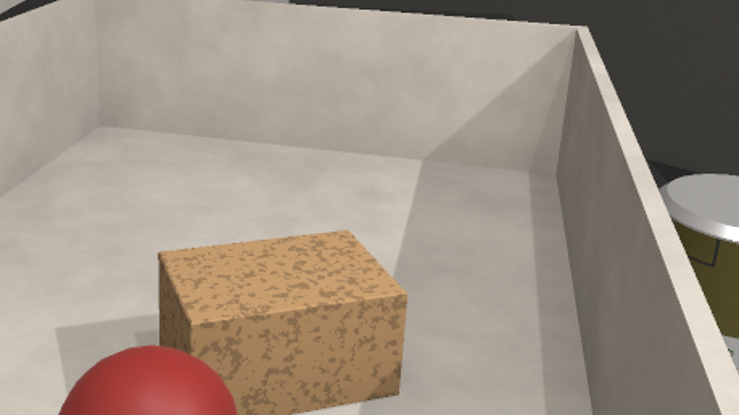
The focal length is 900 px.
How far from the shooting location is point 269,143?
2.458 feet

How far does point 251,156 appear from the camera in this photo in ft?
2.356

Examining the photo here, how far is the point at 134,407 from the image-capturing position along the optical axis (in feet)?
0.990

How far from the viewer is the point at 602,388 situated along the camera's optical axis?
16.23 inches

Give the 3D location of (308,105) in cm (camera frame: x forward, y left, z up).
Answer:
(73.2, 5.0, 8.4)

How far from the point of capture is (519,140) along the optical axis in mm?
719

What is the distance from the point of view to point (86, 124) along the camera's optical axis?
73.5cm

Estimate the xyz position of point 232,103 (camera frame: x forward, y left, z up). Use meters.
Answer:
(0.740, 0.114, 0.086)

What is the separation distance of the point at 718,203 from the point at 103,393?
261 mm

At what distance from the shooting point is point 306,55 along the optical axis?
0.716 meters

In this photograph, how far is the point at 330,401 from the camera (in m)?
0.419

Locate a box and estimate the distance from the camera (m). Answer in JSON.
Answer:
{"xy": [287, 320], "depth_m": 0.393}
